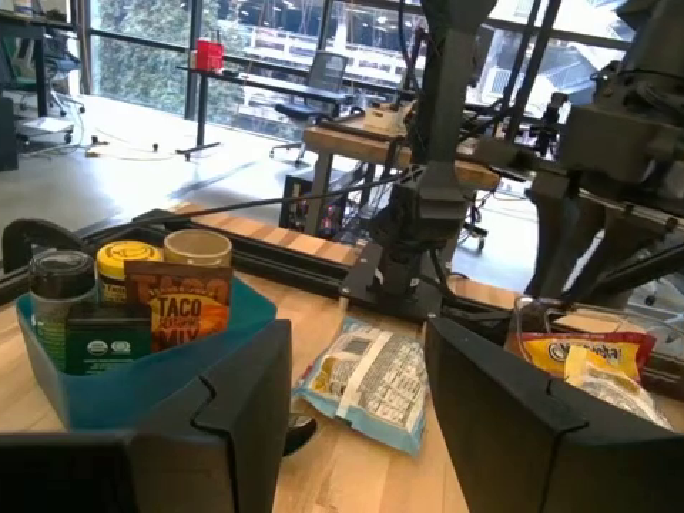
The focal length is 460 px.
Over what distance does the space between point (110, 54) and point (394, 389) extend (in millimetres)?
5858

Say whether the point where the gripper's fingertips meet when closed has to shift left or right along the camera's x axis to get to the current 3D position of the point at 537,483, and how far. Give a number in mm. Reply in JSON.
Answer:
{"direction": "right", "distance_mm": 21}

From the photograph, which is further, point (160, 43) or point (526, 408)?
point (160, 43)

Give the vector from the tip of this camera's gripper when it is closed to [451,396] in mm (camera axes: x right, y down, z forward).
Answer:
(16, 7, -19)

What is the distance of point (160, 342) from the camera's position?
0.371m

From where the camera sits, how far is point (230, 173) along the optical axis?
410.6 cm

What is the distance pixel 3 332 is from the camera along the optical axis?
0.413 metres

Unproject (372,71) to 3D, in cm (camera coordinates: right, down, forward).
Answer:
(28.8, -176.8, 444.8)

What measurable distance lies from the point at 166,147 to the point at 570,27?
12.428 feet

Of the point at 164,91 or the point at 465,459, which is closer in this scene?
the point at 465,459

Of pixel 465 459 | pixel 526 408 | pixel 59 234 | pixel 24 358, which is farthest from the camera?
pixel 59 234

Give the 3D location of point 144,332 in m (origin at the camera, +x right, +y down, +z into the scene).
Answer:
(-0.148, 0.057, 0.338)

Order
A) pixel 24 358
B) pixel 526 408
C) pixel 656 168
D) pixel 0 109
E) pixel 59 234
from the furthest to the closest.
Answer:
pixel 0 109, pixel 59 234, pixel 24 358, pixel 656 168, pixel 526 408

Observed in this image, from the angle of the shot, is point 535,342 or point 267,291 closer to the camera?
point 535,342

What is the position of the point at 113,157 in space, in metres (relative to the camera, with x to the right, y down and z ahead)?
(-2.001, -0.865, 3.945)

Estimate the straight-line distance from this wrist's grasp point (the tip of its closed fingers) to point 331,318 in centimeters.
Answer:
44.9

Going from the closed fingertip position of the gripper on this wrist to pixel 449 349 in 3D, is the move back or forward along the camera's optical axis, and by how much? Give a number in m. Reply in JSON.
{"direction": "back", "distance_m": 0.019}

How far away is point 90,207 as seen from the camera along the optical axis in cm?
291.2

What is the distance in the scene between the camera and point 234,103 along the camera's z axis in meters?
4.906

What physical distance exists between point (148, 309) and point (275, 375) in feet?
1.004

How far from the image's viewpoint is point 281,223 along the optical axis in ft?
9.121

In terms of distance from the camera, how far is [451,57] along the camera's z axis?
0.494 m

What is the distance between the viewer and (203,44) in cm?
406.0

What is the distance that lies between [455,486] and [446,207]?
284mm

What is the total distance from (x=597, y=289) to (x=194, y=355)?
0.431m

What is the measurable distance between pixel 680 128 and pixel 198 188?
3.621 meters

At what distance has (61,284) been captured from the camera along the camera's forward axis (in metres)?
0.330
